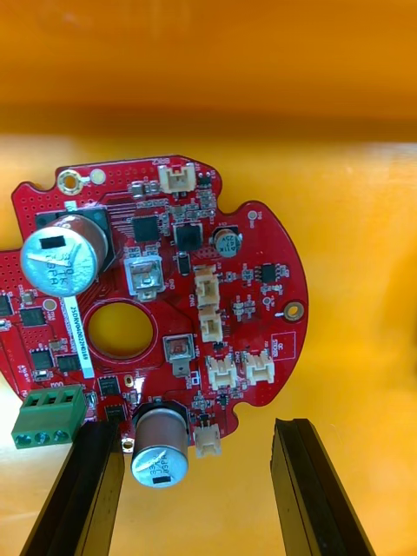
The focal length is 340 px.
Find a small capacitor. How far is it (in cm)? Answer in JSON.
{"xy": [67, 255], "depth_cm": 7.2}
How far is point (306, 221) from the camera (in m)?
0.108
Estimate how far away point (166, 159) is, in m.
0.082
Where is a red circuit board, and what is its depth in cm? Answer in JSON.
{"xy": [258, 319], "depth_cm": 9.9}
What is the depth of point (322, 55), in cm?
9.2
